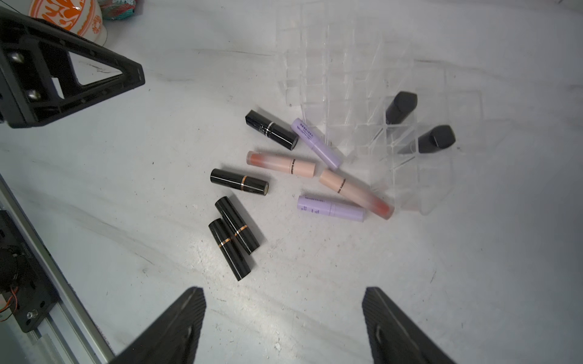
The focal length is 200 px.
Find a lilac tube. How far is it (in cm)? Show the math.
Location: (332, 161)
Edge pixels: (293, 122), (338, 166)
Size in pixels = sqrt((338 - 293)**2 + (166 - 122)**2) = 63 px
Physical size ~ 8.0 cm
Distance from the camera = focal length * physical size / size in pixels = 200 * 8.0 / 63 = 25.4 cm
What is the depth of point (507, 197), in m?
0.23
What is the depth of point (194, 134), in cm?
31.1
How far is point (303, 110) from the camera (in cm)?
28.0
